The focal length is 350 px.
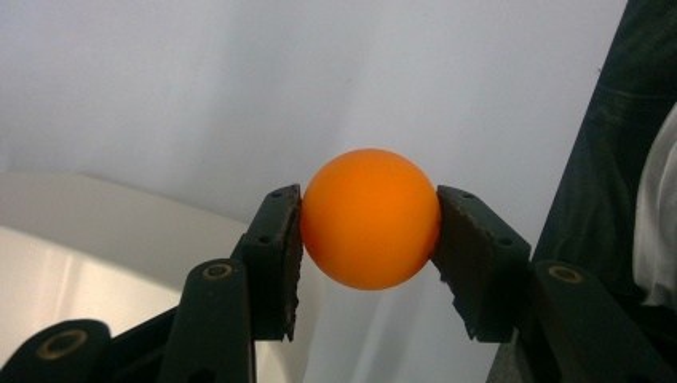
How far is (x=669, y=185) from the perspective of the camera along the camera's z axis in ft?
1.028

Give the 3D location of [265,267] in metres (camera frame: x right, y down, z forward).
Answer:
(-0.014, 0.015, 0.067)

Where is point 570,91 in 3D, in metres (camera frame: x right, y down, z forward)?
(0.168, -0.072, 0.249)

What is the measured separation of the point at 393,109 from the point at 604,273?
0.297 metres

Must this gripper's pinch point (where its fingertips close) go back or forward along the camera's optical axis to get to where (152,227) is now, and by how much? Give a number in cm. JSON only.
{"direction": "forward", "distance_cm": 8.7}

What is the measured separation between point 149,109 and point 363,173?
273 millimetres

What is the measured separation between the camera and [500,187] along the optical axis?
0.862 ft

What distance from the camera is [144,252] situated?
15.9 cm

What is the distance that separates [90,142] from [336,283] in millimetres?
244

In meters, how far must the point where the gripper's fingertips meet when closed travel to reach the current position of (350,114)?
0.171

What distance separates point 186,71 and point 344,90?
131 millimetres

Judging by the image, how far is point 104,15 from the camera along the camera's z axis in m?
0.285

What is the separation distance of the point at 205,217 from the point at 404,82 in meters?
0.184

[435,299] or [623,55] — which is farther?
[623,55]

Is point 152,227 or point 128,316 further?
point 128,316

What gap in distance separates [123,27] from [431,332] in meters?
0.356

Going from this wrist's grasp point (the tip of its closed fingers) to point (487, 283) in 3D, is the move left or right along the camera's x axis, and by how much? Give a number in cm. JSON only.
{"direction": "right", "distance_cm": 1.9}

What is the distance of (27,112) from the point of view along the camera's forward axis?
0.986 ft

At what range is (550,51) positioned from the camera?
24.8 cm

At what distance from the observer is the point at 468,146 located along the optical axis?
263 mm

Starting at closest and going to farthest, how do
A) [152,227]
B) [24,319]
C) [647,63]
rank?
1. [152,227]
2. [24,319]
3. [647,63]

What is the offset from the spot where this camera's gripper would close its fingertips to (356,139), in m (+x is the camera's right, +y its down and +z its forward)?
(0.005, -0.048, 0.159)

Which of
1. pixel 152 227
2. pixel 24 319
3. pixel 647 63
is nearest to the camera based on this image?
pixel 152 227

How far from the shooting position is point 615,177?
0.349m

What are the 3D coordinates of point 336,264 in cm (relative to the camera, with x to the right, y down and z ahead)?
(-0.1, 1.6, 7.9)

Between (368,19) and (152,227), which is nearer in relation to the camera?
(152,227)

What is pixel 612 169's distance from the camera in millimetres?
349
